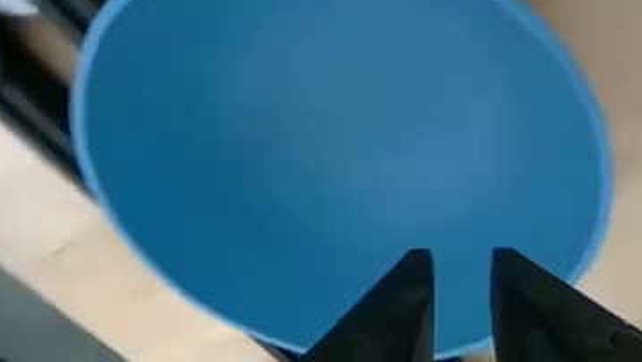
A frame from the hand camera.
Distance of the blue bowl seen at (328, 134) from the lens? Use a full sentence.
In camera coordinates, the blue bowl seen at (328, 134) has a depth of 21.9 cm.

What is the true 3D distance from the blue bowl seen at (328, 134) to the spot at (142, 334)? Reply in plain English.
Straight-line distance, the blue bowl seen at (328, 134) to the spot at (142, 334): 18.9 cm.

The spot at (139, 310) nearer to the lens than the spot at (38, 4)? Return a boolean.
false

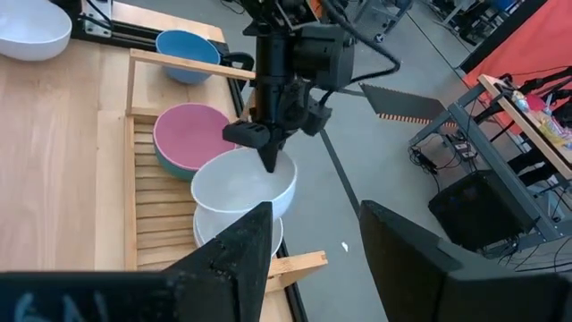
Distance of the spot at (328, 307) from the lens? Use a full sentence.
In camera coordinates, the spot at (328, 307) has a depth of 144.7 cm.

What is the true 3D distance from the spot at (70, 154) to the spot at (527, 101)? Reply in plain English.
Straight-line distance, the spot at (70, 154) to the spot at (527, 101): 278.6 cm.

The spot at (98, 35) nearer to the lens than the teal bowl seen at (174, 163)? Return a boolean.
false

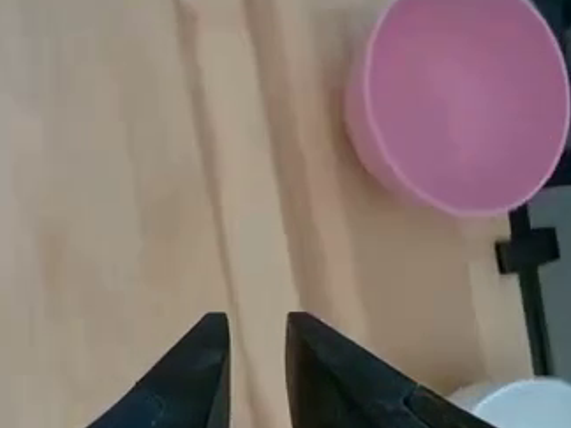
Distance of the spot at (286, 277) from the lens? Use a full sentence.
In camera coordinates, the spot at (286, 277) has a depth of 38.8 cm.

What is the true 3D distance from the pink bowl seen at (459, 92) to the spot at (286, 277)? Reply in plain English.
Straight-line distance, the pink bowl seen at (459, 92) to the spot at (286, 277): 19.6 cm.

The spot at (522, 148) nearer to the lens than the spot at (34, 266)? Return a boolean.
false

